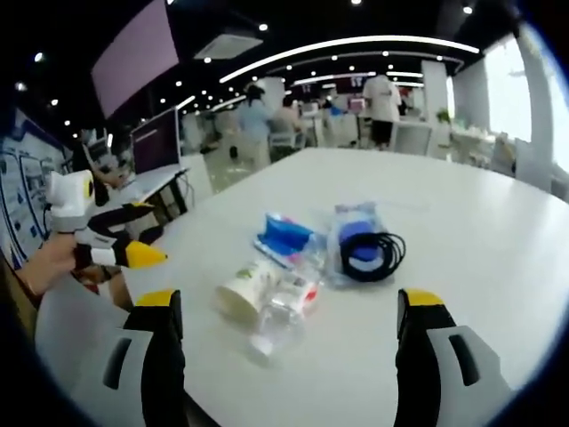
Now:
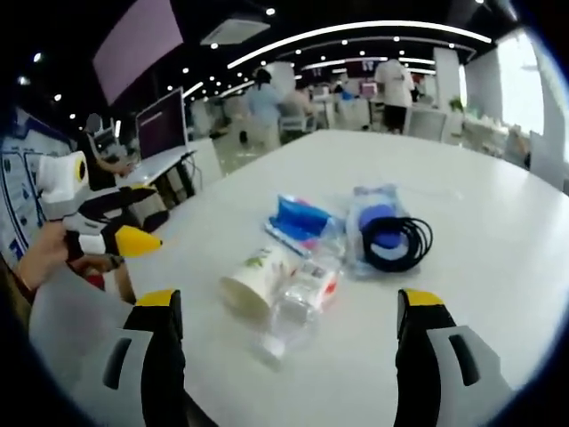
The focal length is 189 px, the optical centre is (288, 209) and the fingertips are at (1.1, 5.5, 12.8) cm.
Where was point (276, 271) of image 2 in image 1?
[264, 281]
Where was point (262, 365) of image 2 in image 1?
[253, 364]
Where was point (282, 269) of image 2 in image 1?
[269, 279]
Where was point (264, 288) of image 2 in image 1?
[253, 296]
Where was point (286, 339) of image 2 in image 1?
[273, 340]
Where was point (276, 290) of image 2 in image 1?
[264, 297]
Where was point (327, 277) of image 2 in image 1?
[307, 286]
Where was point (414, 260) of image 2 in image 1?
[389, 270]
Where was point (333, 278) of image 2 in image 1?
[313, 287]
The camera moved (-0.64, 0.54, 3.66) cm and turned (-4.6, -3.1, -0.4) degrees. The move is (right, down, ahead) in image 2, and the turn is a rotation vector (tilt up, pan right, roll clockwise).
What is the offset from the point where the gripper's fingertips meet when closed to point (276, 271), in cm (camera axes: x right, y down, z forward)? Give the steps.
In image 1: (264, 281)
Lens distortion: small
Without the rotation = (264, 281) rotated by (4.6, 3.1, 0.4) degrees = (274, 264)
Parallax in y = 264 − 271 = -7 px, too small to triangulate
Depth ≈ 21.6 cm
Right of the camera ≈ -1.3 cm
Down from the camera ≈ 7.4 cm
From the fingertips = (right, down, depth) − fingertips = (-1.3, 7.4, 21.6) − (1.1, 5.5, 12.8) = (-2.4, 1.9, 8.8) cm
Between the fingers? no
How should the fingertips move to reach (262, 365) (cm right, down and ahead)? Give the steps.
In image 1: (253, 364)
Lens distortion: too large to triangulate
Depth ≈ 15.6 cm
Right of the camera ≈ -2.8 cm
Down from the camera ≈ 17.4 cm
From the fingertips = (right, down, depth) − fingertips = (-2.8, 17.4, 15.6) − (1.1, 5.5, 12.8) = (-3.9, 11.9, 2.8) cm
Between the fingers? no
